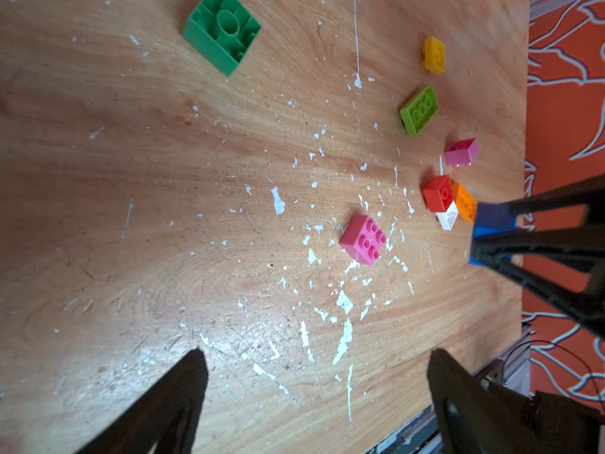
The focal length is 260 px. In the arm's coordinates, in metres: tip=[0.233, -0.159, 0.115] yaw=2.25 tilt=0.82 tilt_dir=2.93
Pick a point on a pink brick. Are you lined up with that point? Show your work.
Pink brick: at (362, 241)
Going straight down, the gripper lands at: (219, 297)
Offset right in the image ≈ 0.113 m
Offset up in the image ≈ 0.030 m
Image right, in the arm's axes = (cos(yaw), sin(yaw)) = (cos(2.25), sin(2.25)) = (-0.628, 0.778)
Image up, in the arm's axes = (-sin(yaw), cos(yaw)) = (-0.778, -0.628)
Move = offset right × image right + offset up × image up = 0.113 × (-0.628, 0.778) + 0.030 × (-0.778, -0.628) = (-0.094, 0.069) m
Target = tip + move = (0.233, -0.159) + (-0.094, 0.069) = (0.139, -0.090) m
Length of the move = √((-0.094)² + 0.069²) = 0.117 m
Lined up (within 0.02 m)? 0.117 ≥ 0.02, so no
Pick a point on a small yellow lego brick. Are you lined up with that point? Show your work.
Small yellow lego brick: at (434, 49)
Going straight down, the gripper lands at: (219, 297)
Offset right in the image ≈ 0.251 m
Offset up in the image ≈ 0.239 m
Image right, in the arm's axes = (cos(yaw), sin(yaw)) = (cos(2.25), sin(2.25)) = (-0.628, 0.778)
Image up, in the arm's axes = (-sin(yaw), cos(yaw)) = (-0.778, -0.628)
Move = offset right × image right + offset up × image up = 0.251 × (-0.628, 0.778) + 0.239 × (-0.778, -0.628) = (-0.344, 0.045) m
Target = tip + move = (0.233, -0.159) + (-0.344, 0.045) = (-0.111, -0.114) m
Length of the move = √((-0.344)² + 0.045²) = 0.347 m
Lined up (within 0.02 m)? 0.347 ≥ 0.02, so no
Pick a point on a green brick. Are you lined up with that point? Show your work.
Green brick: at (222, 30)
Going straight down, the gripper lands at: (219, 297)
Offset right in the image ≈ -0.007 m
Offset up in the image ≈ 0.151 m
Image right, in the arm's axes = (cos(yaw), sin(yaw)) = (cos(2.25), sin(2.25)) = (-0.628, 0.778)
Image up, in the arm's axes = (-sin(yaw), cos(yaw)) = (-0.778, -0.628)
Move = offset right × image right + offset up × image up = -0.007 × (-0.628, 0.778) + 0.151 × (-0.778, -0.628) = (-0.113, -0.100) m
Target = tip + move = (0.233, -0.159) + (-0.113, -0.100) = (0.120, -0.259) m
Length of the move = √((-0.113)² + (-0.100)²) = 0.151 m
Lined up (within 0.02 m)? 0.151 ≥ 0.02, so no
